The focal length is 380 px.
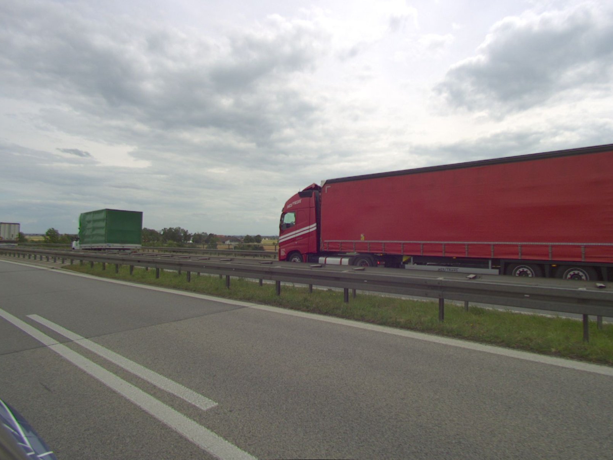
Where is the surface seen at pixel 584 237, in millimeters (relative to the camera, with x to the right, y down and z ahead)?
(7582, 209, 10181)

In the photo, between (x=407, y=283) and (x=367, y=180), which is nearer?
(x=407, y=283)

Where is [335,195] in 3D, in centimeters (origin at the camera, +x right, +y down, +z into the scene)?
(124, -141, 1618)

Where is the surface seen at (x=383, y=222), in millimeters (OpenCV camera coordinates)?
(2925, -282, 14398)

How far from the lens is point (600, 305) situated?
4.57m

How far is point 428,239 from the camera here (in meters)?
13.1

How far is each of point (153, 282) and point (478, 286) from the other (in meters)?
9.40

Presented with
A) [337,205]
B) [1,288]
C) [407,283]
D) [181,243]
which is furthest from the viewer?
[181,243]

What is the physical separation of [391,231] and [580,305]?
9508mm

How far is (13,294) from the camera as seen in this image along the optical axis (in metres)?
9.69

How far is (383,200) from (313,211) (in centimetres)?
354

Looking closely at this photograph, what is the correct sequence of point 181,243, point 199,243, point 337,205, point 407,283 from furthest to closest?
point 181,243, point 199,243, point 337,205, point 407,283

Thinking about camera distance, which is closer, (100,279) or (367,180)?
(100,279)

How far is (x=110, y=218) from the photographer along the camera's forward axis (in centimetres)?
2397

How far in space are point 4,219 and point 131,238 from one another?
53.7m

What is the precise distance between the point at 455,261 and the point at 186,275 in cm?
924

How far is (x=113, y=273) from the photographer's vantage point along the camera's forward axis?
1452 centimetres

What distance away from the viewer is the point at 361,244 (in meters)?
16.8

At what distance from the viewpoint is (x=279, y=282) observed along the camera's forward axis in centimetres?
1171

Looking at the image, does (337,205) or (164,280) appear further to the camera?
(337,205)

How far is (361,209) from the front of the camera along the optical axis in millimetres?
15099

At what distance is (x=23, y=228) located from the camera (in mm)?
65274

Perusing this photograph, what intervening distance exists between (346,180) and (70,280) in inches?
414
